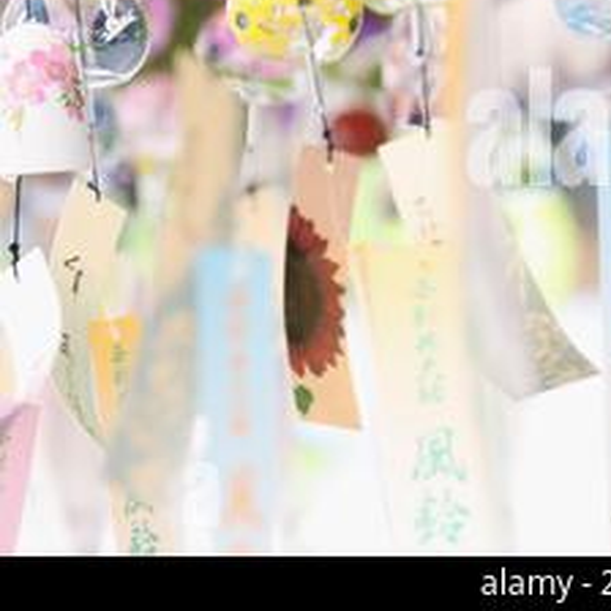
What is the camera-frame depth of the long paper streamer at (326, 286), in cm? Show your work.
Opposite edges: (322, 147), (321, 424)
Physical size across the line of sight: about 14.7 cm
Apparent size = sqrt((322 - 321)^2 + (424 - 147)^2) = 277 px
Focal length: about 3480 px
Depth = focal length * physical size / apparent size = 3480 * 14.7 / 277 = 184.7 cm
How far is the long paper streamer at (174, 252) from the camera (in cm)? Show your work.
Opposite edges: (211, 70), (137, 498)
Physical size across the line of sight: about 23.3 cm
Apparent size = sqrt((211 - 137)^2 + (498 - 70)^2) = 434 px
Depth = focal length * physical size / apparent size = 3480 * 23.3 / 434 = 186.8 cm
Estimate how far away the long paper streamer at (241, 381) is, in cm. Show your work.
Opposite edges: (239, 246), (243, 554)
Physical size across the line of sight: about 16.7 cm
Apparent size = sqrt((243 - 239)^2 + (554 - 246)^2) = 308 px
Depth = focal length * physical size / apparent size = 3480 * 16.7 / 308 = 188.7 cm
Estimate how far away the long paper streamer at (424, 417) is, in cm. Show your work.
Opposite edges: (401, 243), (445, 555)
Physical size across the line of sight: about 16.5 cm
Apparent size = sqrt((445 - 401)^2 + (555 - 243)^2) = 315 px
Depth = focal length * physical size / apparent size = 3480 * 16.5 / 315 = 182.3 cm
